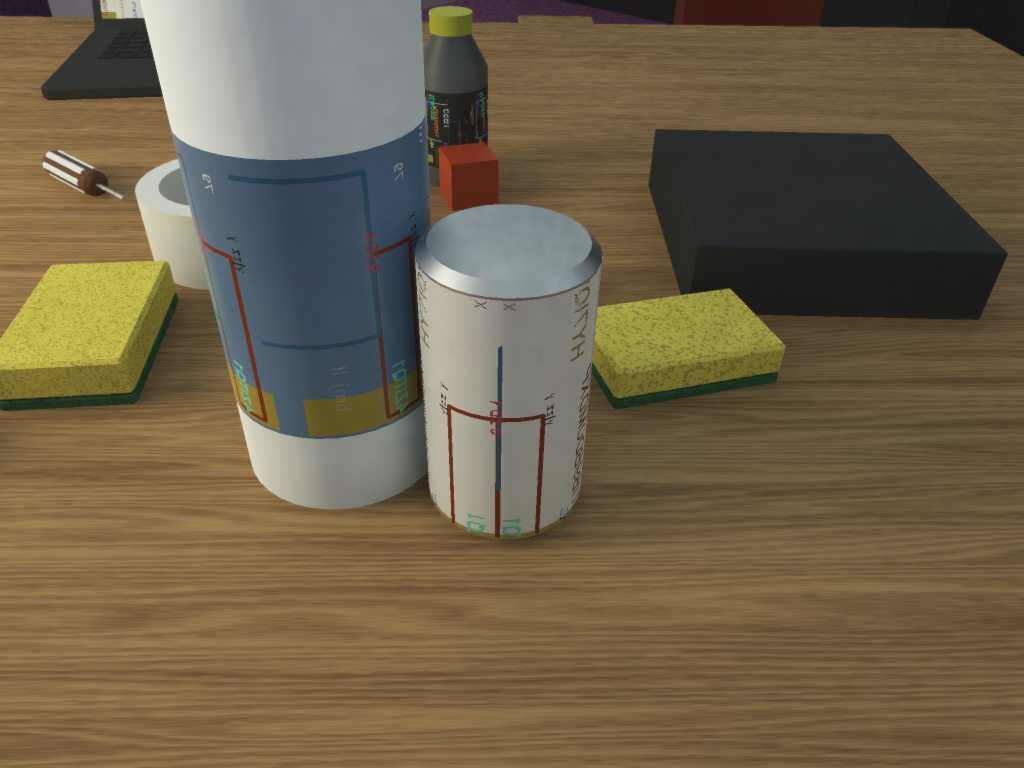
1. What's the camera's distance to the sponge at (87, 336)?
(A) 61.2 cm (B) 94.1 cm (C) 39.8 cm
C
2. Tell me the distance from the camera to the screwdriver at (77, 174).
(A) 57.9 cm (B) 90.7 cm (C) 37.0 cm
A
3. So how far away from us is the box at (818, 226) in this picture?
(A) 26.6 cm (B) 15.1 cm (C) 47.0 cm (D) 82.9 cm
C
